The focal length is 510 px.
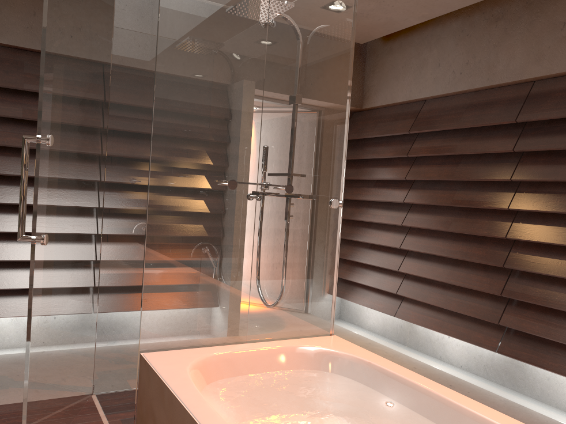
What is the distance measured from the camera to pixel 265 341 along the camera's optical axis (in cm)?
220

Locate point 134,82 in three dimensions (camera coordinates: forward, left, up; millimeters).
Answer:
(2730, 794, 690)

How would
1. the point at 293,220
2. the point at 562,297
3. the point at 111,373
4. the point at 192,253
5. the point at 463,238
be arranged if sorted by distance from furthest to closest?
the point at 463,238 → the point at 562,297 → the point at 111,373 → the point at 293,220 → the point at 192,253

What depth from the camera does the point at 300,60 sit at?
2203 mm

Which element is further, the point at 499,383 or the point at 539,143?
the point at 499,383

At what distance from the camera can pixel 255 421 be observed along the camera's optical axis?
63.0 inches

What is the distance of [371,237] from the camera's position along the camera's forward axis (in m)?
4.54

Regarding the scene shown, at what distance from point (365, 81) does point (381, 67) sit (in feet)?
0.80

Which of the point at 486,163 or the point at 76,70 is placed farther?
the point at 486,163

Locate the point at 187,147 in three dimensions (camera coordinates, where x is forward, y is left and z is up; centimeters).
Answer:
(198, 37, 25)

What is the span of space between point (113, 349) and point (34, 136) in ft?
4.40

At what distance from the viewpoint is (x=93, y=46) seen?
92.6 inches

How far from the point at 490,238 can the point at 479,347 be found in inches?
29.5

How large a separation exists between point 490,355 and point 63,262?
291 cm

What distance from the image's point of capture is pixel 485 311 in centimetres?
347

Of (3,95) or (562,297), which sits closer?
(562,297)

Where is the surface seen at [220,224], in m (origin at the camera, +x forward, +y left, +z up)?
(2.07, 0.25, -0.05)

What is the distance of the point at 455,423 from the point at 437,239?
95.6 inches

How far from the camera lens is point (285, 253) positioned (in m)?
2.23

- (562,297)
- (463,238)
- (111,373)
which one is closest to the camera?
(111,373)

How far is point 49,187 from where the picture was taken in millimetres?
1932

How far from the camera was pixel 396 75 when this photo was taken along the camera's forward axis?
444 centimetres

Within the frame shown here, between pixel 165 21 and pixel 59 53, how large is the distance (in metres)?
0.42
